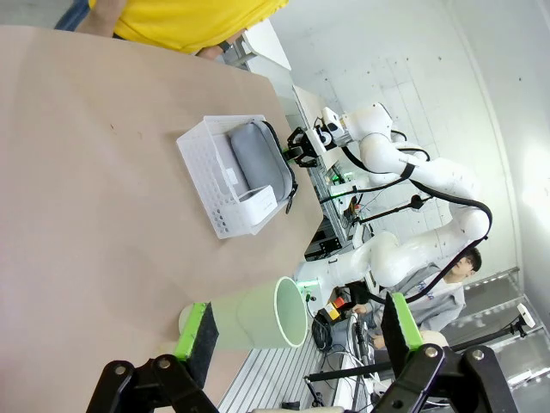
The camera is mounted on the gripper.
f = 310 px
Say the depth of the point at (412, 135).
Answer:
3.250 metres.
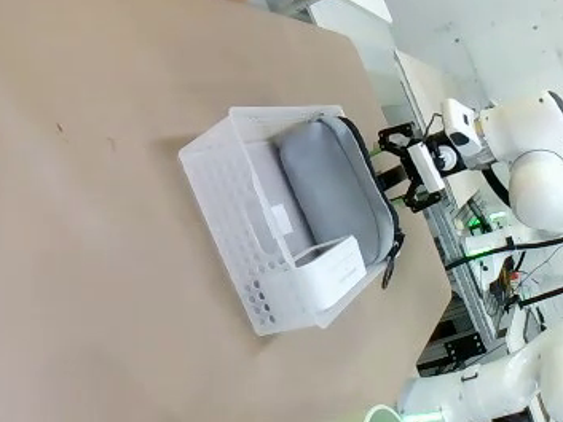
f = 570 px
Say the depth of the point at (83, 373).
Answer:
0.366 metres.
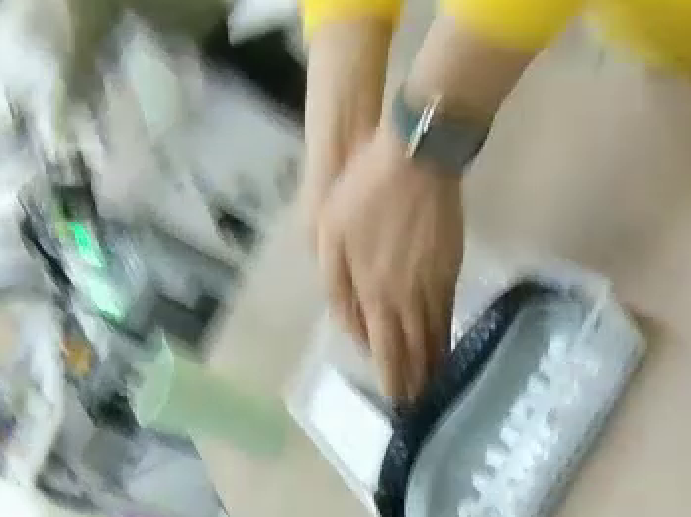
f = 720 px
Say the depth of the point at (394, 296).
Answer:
0.396 metres.
